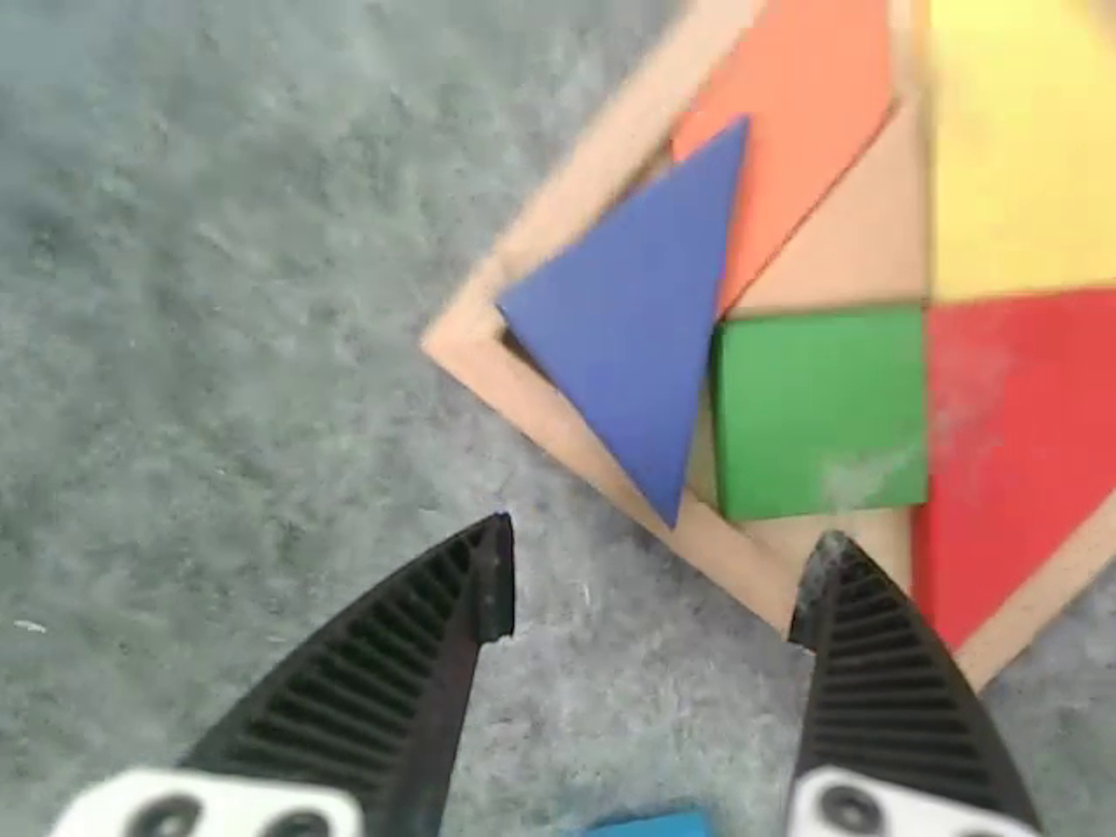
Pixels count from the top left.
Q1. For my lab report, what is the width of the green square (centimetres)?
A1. 3.6

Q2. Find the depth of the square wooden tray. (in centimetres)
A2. 13.2

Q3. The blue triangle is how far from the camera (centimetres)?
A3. 12.8

